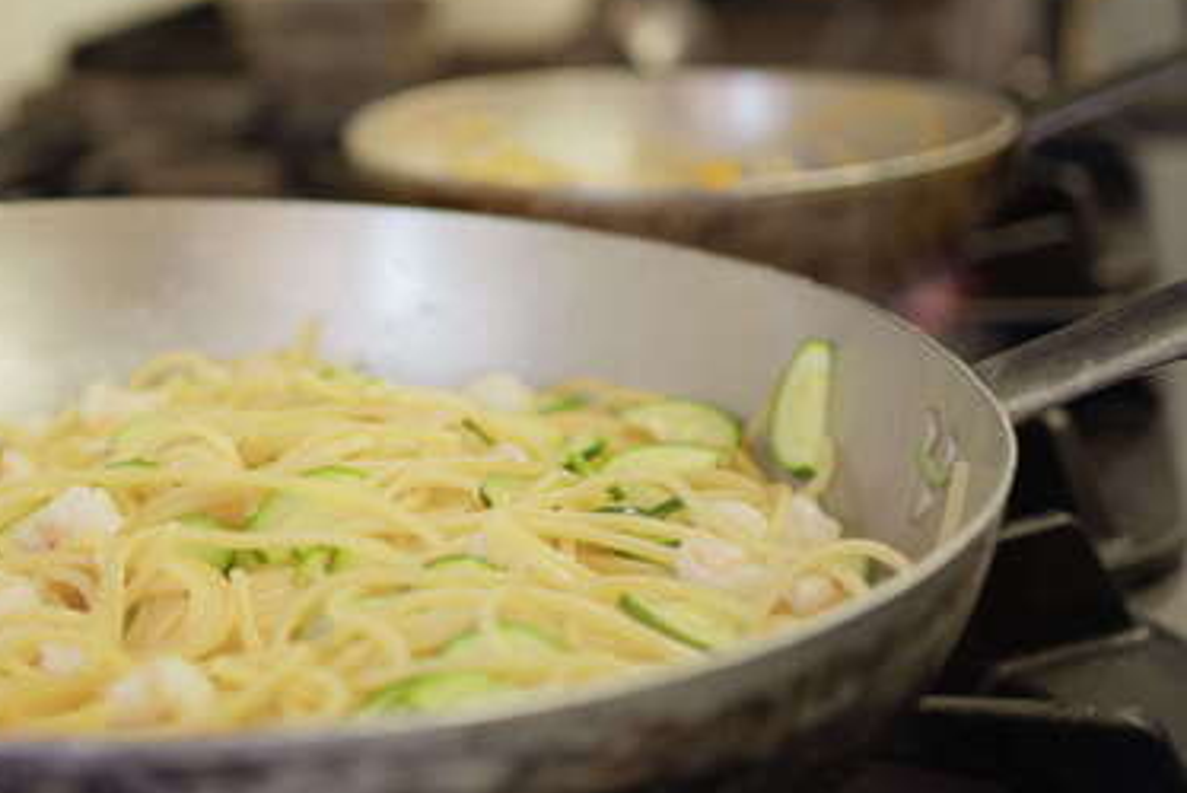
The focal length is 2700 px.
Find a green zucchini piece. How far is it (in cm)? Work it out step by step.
Pixel: (437, 692)
Opposite edges: (364, 705), (510, 686)
Apparent span = √((510 - 364)² + (705 - 686)²) = 147 px
Real span ≈ 3.3 cm
Depth = focal length · real span / apparent span = 2700 · 3.3 / 147 = 60.6 cm
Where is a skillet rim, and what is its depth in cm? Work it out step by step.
Pixel: (673, 195)
Opposite edges: (348, 144), (1023, 132)
Apparent span = √((1023 - 348)² + (144 - 132)²) = 675 px
Real span ≈ 22.0 cm
Depth = focal length · real span / apparent span = 2700 · 22.0 / 675 = 88.0 cm
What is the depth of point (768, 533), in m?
0.70
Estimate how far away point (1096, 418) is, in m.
0.94
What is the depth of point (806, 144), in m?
1.09
